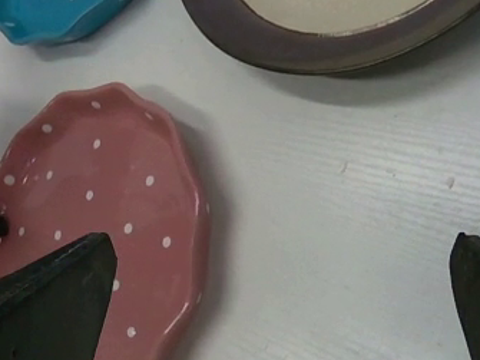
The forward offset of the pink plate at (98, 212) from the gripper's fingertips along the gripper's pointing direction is 126 millimetres.
